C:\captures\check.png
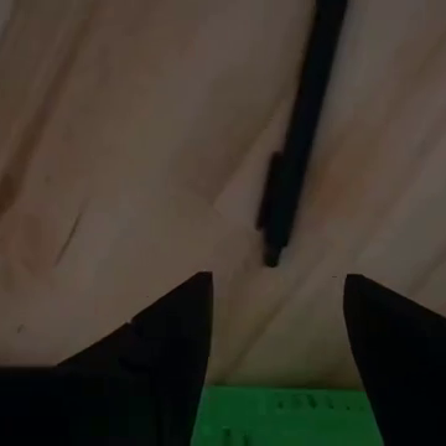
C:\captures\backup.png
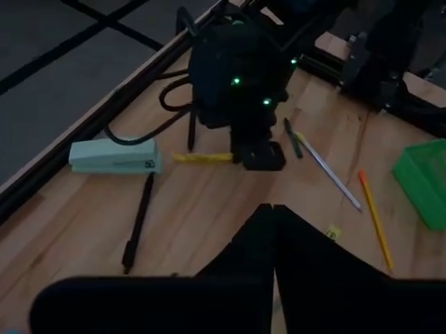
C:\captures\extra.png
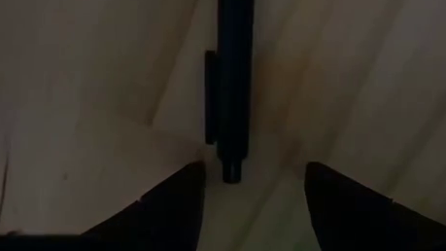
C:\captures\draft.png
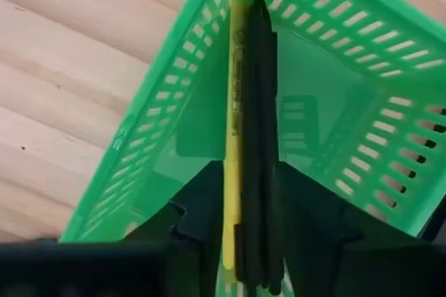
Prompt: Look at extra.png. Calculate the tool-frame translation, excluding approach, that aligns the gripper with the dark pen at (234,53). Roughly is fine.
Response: 1 centimeter left, 4 centimeters up

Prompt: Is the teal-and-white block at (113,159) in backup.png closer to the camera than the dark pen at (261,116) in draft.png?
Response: no

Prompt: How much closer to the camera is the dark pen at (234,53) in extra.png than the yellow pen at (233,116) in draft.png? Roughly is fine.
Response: 6 centimeters

